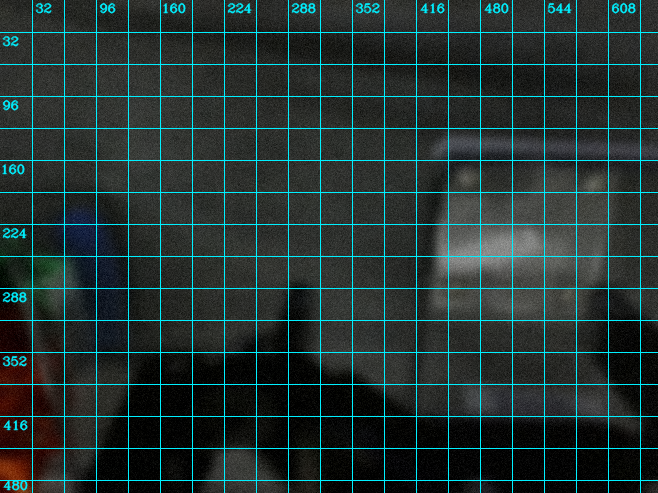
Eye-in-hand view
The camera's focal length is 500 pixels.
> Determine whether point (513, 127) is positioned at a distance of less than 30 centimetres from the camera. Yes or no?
Yes.
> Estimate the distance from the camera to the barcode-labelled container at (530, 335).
23.1 centimetres.
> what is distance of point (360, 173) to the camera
20.9 centimetres.
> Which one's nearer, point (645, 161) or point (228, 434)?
Point (228, 434).
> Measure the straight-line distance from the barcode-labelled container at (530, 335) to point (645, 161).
9.0 centimetres.
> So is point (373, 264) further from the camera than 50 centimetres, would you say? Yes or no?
No.
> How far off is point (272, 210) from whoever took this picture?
21.9 centimetres.
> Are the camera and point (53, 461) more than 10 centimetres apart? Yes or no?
Yes.
